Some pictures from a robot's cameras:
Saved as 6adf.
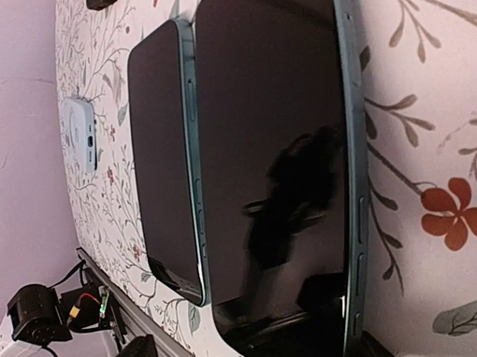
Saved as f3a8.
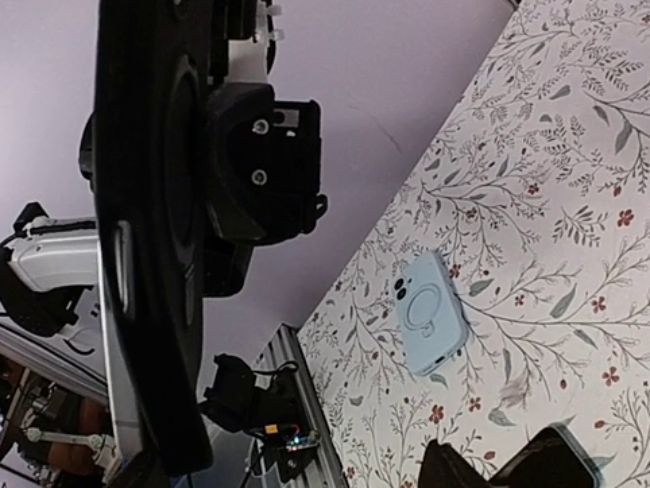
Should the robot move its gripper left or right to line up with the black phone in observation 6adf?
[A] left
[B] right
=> [A] left
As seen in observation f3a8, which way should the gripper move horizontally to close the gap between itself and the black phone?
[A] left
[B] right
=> [B] right
